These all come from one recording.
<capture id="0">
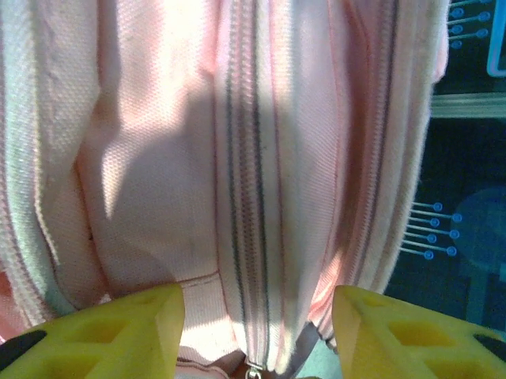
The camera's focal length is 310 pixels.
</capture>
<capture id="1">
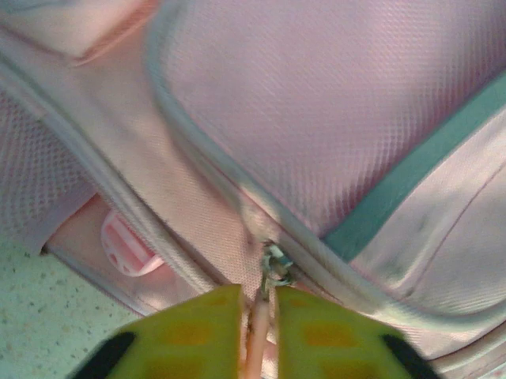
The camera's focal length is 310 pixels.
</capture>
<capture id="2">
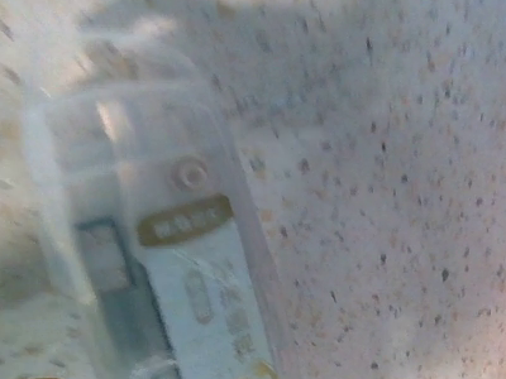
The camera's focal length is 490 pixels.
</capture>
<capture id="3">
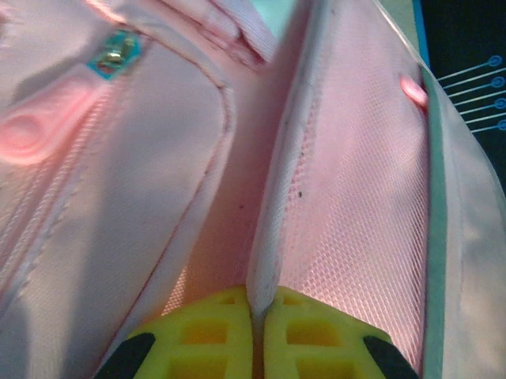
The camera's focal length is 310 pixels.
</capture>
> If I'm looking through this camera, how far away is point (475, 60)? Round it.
54 cm
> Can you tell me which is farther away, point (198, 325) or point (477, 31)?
Point (477, 31)
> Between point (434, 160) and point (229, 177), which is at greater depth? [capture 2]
Point (434, 160)
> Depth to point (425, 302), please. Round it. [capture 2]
16 cm
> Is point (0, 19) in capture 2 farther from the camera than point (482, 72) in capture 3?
No
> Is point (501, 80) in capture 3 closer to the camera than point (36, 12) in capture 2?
No
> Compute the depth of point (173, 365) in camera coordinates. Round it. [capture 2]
11 cm
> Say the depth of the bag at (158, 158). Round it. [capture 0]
8 cm
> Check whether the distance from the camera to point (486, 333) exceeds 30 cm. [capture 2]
No
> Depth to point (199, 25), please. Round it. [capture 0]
7 cm
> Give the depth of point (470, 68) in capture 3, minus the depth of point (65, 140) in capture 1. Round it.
43 cm
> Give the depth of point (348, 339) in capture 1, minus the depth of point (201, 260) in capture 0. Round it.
-3 cm
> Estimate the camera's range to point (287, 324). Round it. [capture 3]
7 cm
